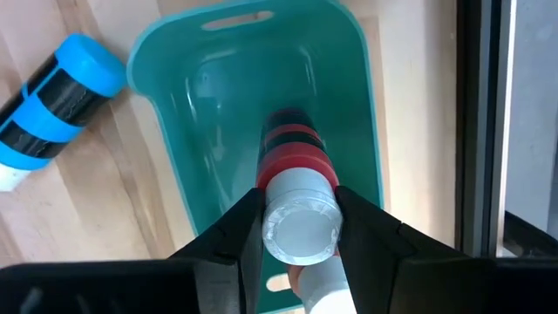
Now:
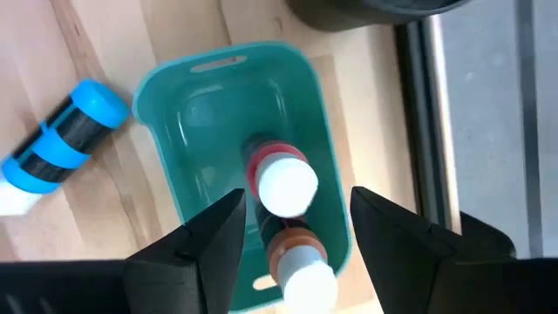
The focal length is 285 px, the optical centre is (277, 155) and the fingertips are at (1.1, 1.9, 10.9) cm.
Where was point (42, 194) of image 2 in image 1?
[31, 170]
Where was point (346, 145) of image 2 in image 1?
[384, 129]
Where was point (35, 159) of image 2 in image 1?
[16, 130]
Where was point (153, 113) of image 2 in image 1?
[154, 82]
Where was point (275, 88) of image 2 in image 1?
[305, 55]
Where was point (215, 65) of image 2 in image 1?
[234, 23]
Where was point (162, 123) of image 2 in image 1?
[166, 92]
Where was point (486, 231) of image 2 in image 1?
[535, 235]
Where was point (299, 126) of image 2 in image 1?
[334, 103]
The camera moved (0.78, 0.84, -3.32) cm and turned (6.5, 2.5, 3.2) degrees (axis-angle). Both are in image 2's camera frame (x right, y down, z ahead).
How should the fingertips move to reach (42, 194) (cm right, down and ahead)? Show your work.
Match in image 1: (31, 170)
Lens distortion: small
With the camera's turn undone = (31, 170) rotated by (-6.5, -2.5, -3.2) degrees = (7, 219)
Parallax in x = 7 - 42 = -35 px
Pixels from centre = 7 - 277 = -270 px
Depth = (focal length * move right - pixels from centre * move ahead) / parallax = (285 * 0.78 - (-270) * (-3.32)) / (-35) = (222.3 - 896.4) / (-35) = -674.1 / (-35) = 19.3 cm
Right of the camera ≈ -16.2 cm
Down from the camera ≈ 2.7 cm
Offset = (right, down, depth) - fingertips = (-16.2, 2.7, 19.3) - (1.1, 1.9, 10.9) = (-17.3, 0.8, 8.4) cm
Is that point where the fingertips would close? no
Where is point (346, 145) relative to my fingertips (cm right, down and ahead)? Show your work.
Match in image 1: (384, 129)
Lens distortion: small
With the camera's turn undone = (384, 129) rotated by (-6.5, -2.5, -3.2) degrees = (369, 156)
Parallax in x = 369 - 346 = 23 px
Pixels from centre = 369 - 277 = 92 px
Depth = (focal length * move right - pixels from centre * move ahead) / parallax = (285 * 0.78 - 92 * (-3.32)) / 23 = (222.3 - (-305.44)) / 23 = 527.74 / 23 = 22.9 cm
Right of the camera = (x - centre x) * depth / focal length = (346 - 277) * 22.9 / 285 = 5.5 cm
Down from the camera = (y - centre y) * depth / focal length = (145 - 155) * 22.9 / 285 = -0.8 cm
Offset = (right, down, depth) - fingertips = (5.5, -0.8, 22.9) - (1.1, 1.9, 10.9) = (4.4, -2.7, 12.0) cm
Is that point where the fingertips would close? no
